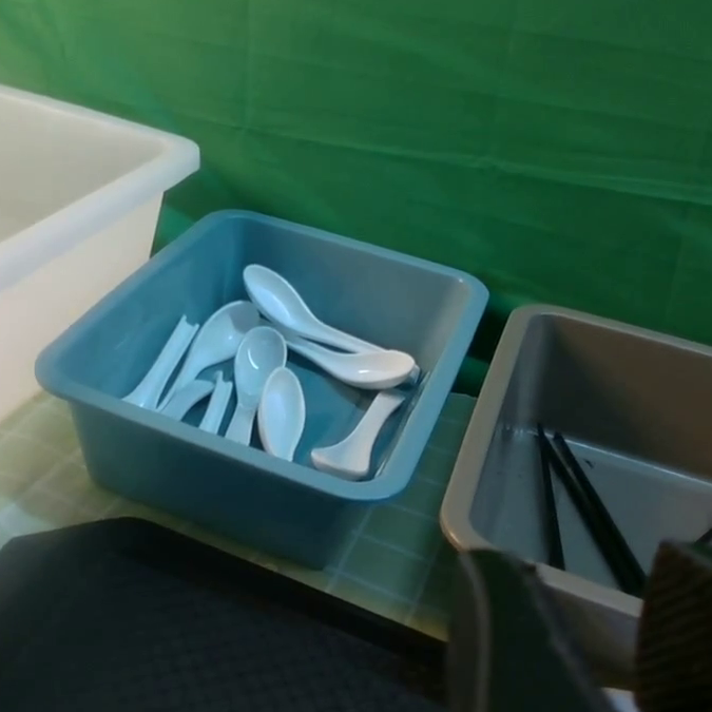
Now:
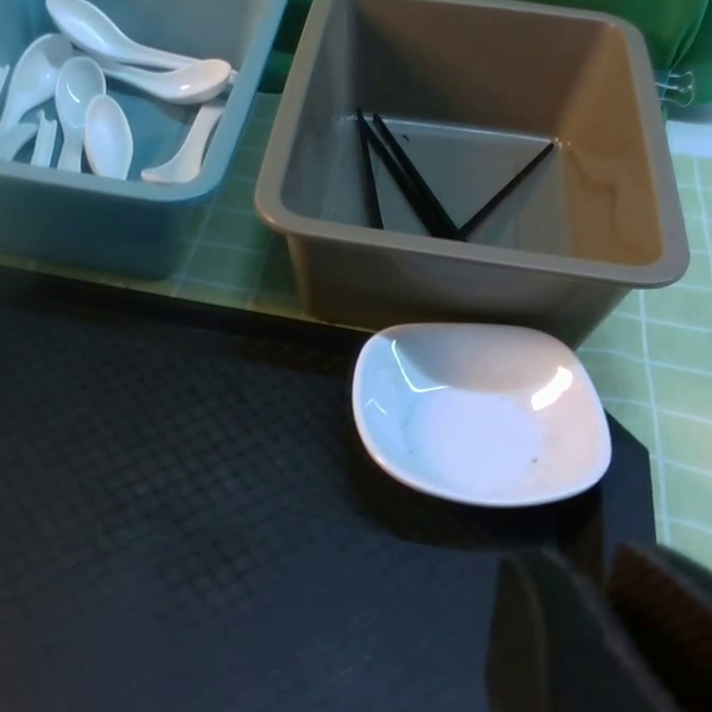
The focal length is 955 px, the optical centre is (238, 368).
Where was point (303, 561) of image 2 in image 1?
out of view
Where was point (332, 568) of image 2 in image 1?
out of view
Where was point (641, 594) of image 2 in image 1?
on the gripper
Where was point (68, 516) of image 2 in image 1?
out of view
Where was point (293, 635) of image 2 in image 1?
out of view
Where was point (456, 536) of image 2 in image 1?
out of view
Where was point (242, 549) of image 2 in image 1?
out of view
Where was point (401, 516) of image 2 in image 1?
out of view
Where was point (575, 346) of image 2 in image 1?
out of view
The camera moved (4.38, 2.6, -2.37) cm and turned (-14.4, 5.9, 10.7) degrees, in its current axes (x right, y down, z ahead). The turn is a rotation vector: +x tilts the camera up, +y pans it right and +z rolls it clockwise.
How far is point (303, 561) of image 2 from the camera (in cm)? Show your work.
Same point in image 1: out of view, so can't triangulate
Depth ≈ 45.6 cm
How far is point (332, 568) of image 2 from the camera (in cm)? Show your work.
Same point in image 1: out of view, so can't triangulate
Depth ≈ 45.4 cm
